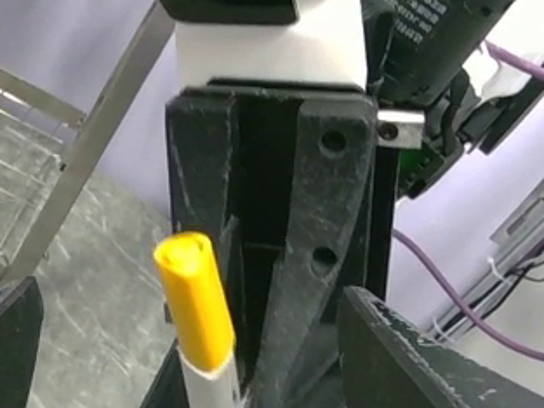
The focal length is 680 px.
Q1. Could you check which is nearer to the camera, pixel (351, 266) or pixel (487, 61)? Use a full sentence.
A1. Pixel (351, 266) and pixel (487, 61) differ in depth, and the closer of them is pixel (351, 266).

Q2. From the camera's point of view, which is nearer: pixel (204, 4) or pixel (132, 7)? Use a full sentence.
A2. Depth-wise, of pixel (204, 4) and pixel (132, 7), the nearer is pixel (204, 4).

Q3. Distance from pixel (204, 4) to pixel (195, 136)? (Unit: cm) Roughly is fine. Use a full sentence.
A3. A straight line from pixel (195, 136) to pixel (204, 4) would be 4 cm long.

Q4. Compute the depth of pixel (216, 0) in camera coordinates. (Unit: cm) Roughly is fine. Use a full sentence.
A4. From the viewpoint of this photo, pixel (216, 0) is 20 cm away.

